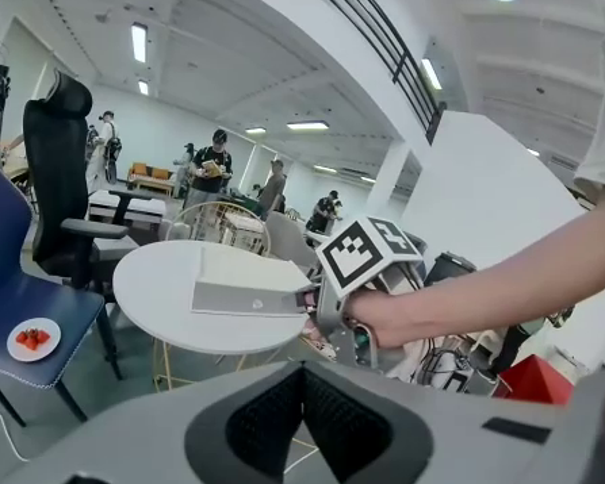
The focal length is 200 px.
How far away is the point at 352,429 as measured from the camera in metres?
0.06

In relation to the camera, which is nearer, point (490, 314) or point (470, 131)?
point (490, 314)

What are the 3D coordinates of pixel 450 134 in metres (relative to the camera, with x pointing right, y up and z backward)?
(2.751, 2.100, -3.189)

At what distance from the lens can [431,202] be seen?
329.0 centimetres

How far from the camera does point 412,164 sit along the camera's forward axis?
3.57m

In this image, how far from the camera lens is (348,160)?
5.44m

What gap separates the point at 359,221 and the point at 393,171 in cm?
327.7

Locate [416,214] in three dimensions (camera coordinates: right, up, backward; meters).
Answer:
(2.052, 0.535, -3.436)

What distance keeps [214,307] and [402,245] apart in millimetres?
334

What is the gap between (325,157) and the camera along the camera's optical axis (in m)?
5.61

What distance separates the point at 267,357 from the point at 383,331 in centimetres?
114.2

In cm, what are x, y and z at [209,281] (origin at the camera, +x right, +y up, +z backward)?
(-16.4, -6.8, -33.5)

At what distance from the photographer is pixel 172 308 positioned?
32.1 cm

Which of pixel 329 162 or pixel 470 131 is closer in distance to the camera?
pixel 470 131

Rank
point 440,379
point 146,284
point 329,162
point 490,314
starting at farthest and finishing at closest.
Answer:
1. point 329,162
2. point 440,379
3. point 146,284
4. point 490,314

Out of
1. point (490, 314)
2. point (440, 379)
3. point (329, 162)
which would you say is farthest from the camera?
point (329, 162)

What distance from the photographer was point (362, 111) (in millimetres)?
2934

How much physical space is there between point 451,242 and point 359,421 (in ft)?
12.39

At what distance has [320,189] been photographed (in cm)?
612.8

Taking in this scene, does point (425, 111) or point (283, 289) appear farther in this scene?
point (425, 111)

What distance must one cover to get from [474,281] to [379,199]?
319.1cm

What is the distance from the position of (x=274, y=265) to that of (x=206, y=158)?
103.81 inches

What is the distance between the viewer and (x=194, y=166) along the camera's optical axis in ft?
8.13
